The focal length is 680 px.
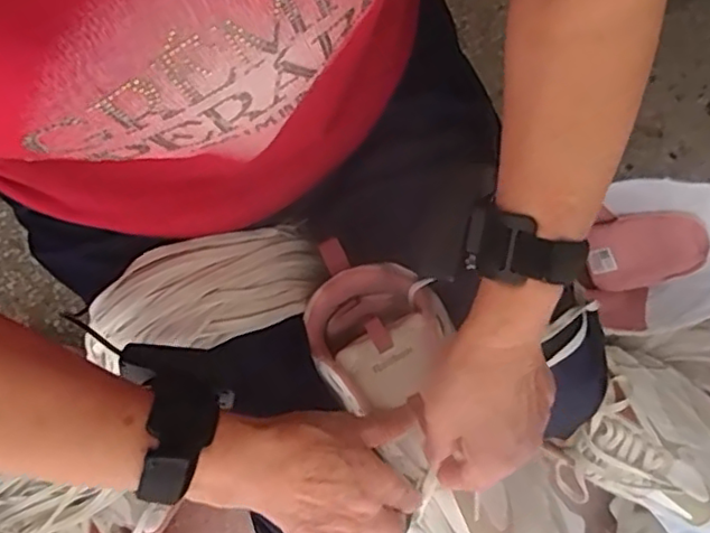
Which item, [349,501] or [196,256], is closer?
[349,501]

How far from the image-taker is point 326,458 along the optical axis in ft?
1.287

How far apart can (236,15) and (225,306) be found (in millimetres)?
261

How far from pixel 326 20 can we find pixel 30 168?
0.211 m

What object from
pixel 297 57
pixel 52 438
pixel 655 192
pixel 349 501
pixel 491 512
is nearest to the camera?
pixel 297 57

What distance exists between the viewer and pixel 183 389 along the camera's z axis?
38.1cm

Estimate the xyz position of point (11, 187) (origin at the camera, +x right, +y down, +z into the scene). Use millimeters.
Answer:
(-214, -49, 427)

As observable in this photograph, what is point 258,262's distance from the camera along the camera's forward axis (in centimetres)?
48.8

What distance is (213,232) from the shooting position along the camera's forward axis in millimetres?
475

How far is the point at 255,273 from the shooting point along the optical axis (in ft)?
1.590

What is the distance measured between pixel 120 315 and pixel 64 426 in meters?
0.147

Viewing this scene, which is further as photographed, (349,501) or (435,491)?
(435,491)

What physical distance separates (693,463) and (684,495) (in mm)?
31

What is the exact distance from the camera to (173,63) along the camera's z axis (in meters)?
0.244

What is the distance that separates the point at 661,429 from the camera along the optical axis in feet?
2.120

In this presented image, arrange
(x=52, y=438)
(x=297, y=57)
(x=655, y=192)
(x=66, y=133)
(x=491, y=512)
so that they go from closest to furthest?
(x=66, y=133), (x=297, y=57), (x=52, y=438), (x=491, y=512), (x=655, y=192)

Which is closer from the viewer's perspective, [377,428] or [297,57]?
[297,57]

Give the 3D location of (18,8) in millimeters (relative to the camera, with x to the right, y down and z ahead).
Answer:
(-102, -79, 208)

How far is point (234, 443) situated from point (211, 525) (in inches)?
23.31

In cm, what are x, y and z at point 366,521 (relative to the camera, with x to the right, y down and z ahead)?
(0.7, 15.6, 41.6)

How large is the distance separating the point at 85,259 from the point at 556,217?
33.3 cm

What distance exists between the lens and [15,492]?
0.783 m

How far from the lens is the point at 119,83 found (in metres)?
0.238
